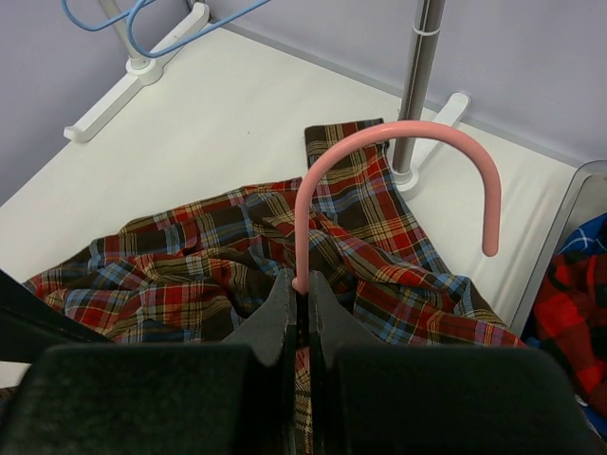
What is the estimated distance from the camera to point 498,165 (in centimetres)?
55.1

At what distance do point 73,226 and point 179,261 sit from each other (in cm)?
22.4

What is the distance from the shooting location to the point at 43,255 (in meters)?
0.544

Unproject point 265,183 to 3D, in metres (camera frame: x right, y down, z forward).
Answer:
(-0.064, -0.073, 0.565)

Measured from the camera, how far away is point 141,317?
410mm

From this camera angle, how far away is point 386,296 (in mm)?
419

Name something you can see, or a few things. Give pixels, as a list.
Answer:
- pink hanger [403, 130]

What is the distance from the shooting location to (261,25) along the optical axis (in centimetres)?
70.8

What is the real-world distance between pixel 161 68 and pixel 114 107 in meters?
0.116

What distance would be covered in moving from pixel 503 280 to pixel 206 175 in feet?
1.478

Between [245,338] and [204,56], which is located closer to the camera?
[245,338]

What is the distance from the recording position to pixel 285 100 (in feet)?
2.092

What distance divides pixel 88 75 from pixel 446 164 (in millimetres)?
629

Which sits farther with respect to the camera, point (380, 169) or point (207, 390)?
point (380, 169)

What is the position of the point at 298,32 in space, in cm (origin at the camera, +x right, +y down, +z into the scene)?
(-1.6, -36.2, 67.1)

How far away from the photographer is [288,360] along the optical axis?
67 mm

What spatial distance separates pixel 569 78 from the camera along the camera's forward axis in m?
0.465

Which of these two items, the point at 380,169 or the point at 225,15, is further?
the point at 225,15
